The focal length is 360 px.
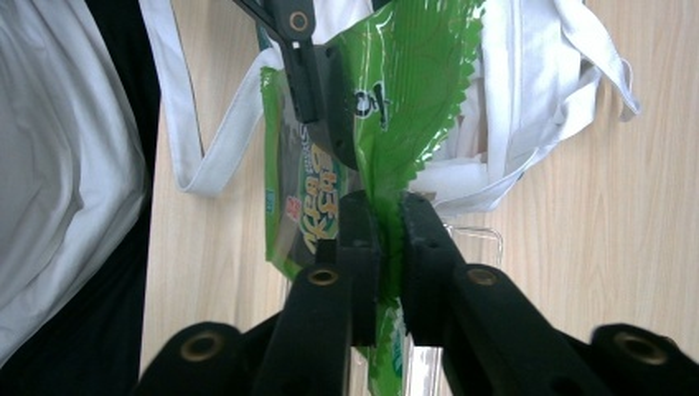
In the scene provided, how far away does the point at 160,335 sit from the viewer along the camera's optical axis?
296 millimetres

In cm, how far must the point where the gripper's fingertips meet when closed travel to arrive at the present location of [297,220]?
6.8

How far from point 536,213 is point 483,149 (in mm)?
104

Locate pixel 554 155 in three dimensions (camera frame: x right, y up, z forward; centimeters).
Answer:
(20.7, 4.2, 35.8)

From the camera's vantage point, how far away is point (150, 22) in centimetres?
29.3

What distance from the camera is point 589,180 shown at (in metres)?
0.365

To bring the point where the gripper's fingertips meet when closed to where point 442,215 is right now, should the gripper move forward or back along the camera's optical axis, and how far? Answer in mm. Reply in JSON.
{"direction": "forward", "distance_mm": 145}

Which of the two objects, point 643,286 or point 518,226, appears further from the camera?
point 643,286

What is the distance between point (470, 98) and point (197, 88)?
0.239 meters

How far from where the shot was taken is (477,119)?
313 mm

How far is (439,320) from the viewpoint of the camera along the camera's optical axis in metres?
0.075

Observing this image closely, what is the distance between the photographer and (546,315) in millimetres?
357

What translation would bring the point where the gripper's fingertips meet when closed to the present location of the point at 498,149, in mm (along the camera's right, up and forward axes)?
(105, 43, 161)

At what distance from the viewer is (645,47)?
377 millimetres

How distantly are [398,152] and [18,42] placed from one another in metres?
0.364

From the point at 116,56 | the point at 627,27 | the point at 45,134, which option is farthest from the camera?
the point at 627,27

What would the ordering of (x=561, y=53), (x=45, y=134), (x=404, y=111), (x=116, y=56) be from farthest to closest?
(x=116, y=56)
(x=45, y=134)
(x=561, y=53)
(x=404, y=111)

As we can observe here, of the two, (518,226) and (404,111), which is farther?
(518,226)

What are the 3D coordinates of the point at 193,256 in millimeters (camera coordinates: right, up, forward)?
(-131, -50, 301)

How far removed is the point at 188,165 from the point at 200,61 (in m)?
0.091

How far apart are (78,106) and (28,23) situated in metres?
0.075

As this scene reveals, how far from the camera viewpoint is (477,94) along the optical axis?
12.54 inches

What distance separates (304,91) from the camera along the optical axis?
9.7 centimetres

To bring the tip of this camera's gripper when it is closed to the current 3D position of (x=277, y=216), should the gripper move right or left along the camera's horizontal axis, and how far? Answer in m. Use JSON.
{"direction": "left", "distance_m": 0.047}

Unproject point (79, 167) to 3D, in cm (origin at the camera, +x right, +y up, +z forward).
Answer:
(-23.3, 2.6, 30.8)

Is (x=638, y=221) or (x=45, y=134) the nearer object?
(x=45, y=134)

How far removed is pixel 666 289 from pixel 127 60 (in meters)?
0.604
